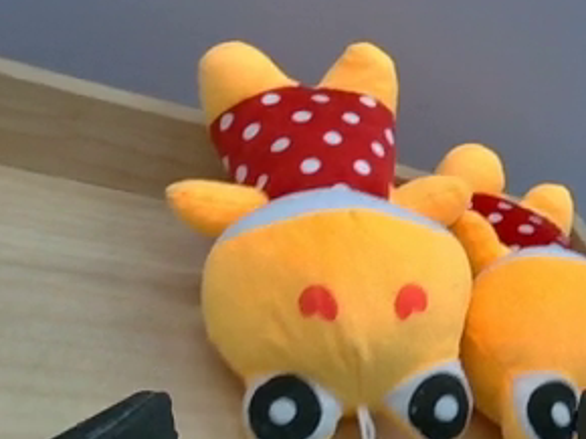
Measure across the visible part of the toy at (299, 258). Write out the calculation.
True size ≈ 10.8 cm
Edges: (207, 258), (465, 258)
Apparent size = 465 − 207 = 258 px
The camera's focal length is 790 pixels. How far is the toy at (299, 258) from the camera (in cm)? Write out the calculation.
Depth = focal length × true size / apparent size = 790 × 10.8 / 258 = 33.1 cm
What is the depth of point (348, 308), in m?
0.301
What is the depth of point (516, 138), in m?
0.554
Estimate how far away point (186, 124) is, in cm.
41.8
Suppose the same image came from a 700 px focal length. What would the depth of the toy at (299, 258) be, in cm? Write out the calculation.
Depth = focal length × true size / apparent size = 700 × 10.8 / 258 = 29.3 cm
